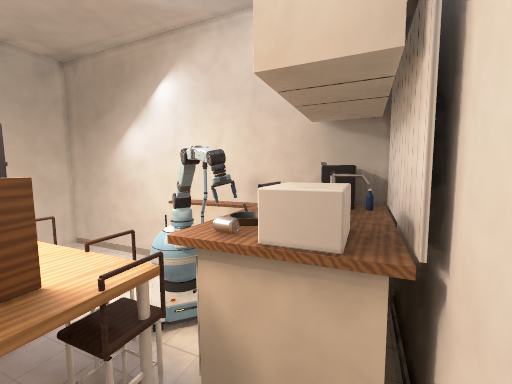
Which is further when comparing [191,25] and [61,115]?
[61,115]

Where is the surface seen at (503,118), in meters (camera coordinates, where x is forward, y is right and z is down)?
(0.550, 0.549, -0.163)

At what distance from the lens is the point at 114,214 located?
385.8 centimetres

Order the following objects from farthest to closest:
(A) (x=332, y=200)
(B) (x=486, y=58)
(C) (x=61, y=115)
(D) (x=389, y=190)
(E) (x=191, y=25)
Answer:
(C) (x=61, y=115)
(E) (x=191, y=25)
(D) (x=389, y=190)
(A) (x=332, y=200)
(B) (x=486, y=58)

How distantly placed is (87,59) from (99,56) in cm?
27.8

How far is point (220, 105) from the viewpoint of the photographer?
2.928 m

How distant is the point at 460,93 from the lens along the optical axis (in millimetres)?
814

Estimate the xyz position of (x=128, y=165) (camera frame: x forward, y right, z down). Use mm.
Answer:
(3637, -1871, -389)

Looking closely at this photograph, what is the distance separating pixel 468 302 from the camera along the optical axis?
2.290ft

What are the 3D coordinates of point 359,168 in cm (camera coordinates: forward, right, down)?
(237.7, 99.3, -22.5)

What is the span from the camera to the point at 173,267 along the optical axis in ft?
6.609

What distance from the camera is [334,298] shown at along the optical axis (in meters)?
1.066

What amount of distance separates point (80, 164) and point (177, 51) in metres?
2.513

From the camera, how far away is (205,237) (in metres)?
1.295

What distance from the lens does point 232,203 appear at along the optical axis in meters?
2.693

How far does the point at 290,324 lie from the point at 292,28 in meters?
1.326

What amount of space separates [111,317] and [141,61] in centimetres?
330.1

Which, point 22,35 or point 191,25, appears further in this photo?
point 22,35

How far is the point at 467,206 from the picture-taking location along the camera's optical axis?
2.386ft

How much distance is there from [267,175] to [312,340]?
1.858m

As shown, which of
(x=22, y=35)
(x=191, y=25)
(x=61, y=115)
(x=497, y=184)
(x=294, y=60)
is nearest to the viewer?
(x=497, y=184)

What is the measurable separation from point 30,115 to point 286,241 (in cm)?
452.2

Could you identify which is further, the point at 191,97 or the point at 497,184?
the point at 191,97
